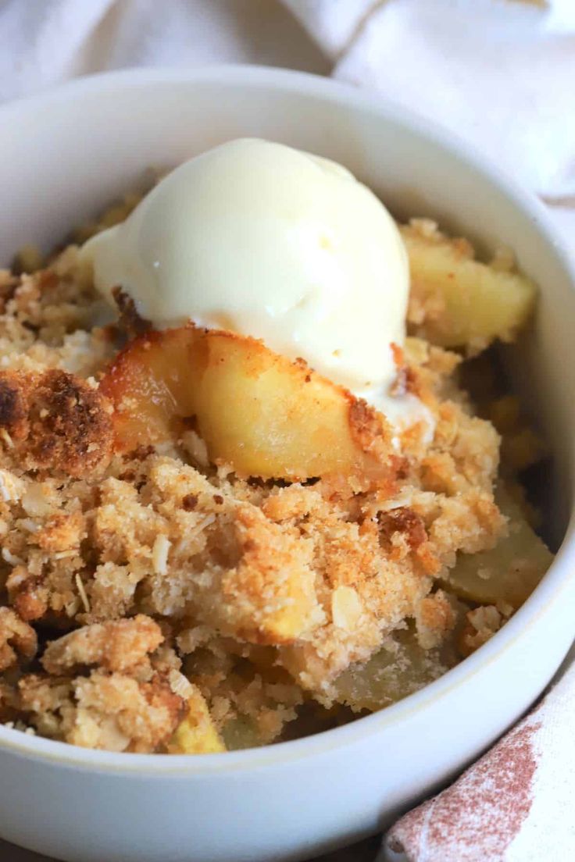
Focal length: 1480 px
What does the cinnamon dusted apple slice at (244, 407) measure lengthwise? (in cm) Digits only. 4.7
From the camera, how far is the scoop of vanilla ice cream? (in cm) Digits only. 24.8
